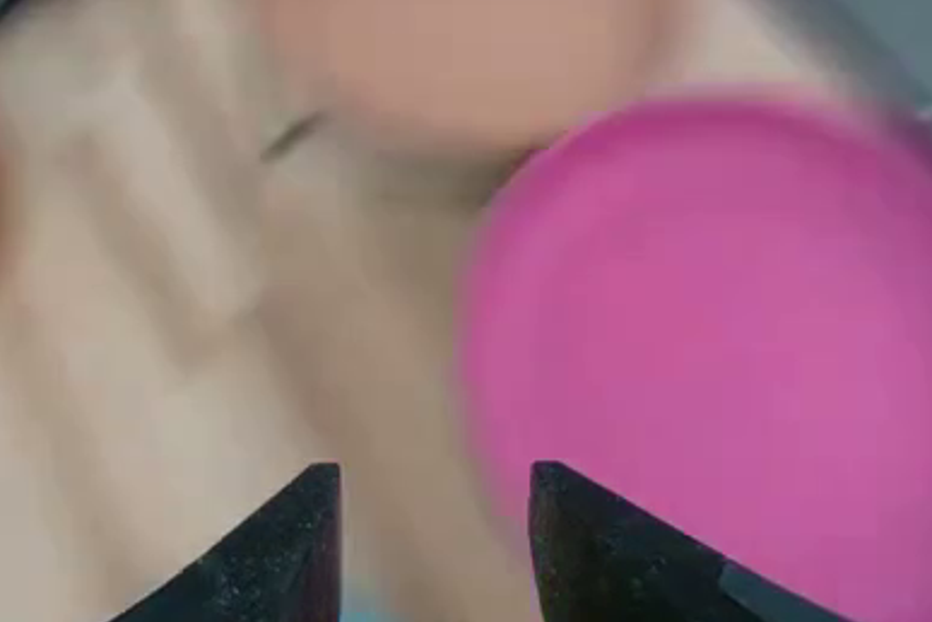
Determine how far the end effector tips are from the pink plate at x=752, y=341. 0.220 metres
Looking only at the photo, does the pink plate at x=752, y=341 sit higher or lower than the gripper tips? higher
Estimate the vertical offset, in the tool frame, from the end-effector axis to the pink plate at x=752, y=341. down 0.039 metres
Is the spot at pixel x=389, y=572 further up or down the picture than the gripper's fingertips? down
